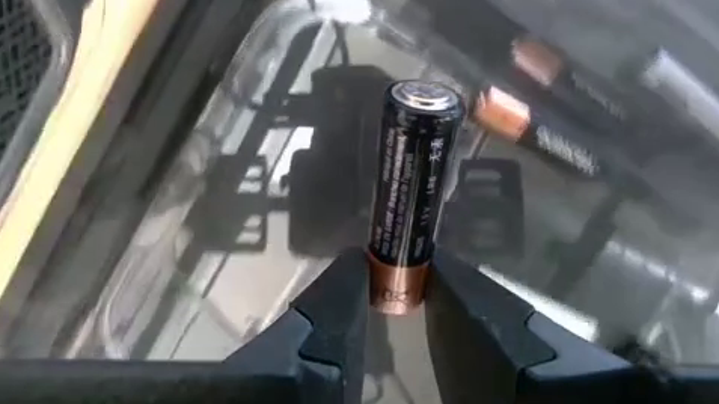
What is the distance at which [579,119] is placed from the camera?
15.0 centimetres

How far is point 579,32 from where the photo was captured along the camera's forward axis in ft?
0.48

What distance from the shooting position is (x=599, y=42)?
0.15 meters

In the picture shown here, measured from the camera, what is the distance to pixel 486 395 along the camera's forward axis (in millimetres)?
69

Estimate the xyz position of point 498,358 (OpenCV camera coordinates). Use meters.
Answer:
(0.018, 0.020, 0.064)

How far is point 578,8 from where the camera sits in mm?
144

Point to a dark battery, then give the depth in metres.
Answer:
(410, 190), 0.083 metres

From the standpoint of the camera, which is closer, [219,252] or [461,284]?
[461,284]

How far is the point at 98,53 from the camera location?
0.13 metres

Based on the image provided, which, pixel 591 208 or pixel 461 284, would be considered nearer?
pixel 461 284

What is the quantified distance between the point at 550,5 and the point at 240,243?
120 millimetres

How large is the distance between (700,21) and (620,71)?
27 mm

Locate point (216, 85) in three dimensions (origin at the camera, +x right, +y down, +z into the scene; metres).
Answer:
(-0.043, -0.035, 0.144)

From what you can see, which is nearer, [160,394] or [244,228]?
[160,394]

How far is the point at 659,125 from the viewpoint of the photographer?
0.15m

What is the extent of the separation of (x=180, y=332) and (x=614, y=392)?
0.15 metres

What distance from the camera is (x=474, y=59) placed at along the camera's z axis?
0.15m

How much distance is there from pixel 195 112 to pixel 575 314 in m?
0.14
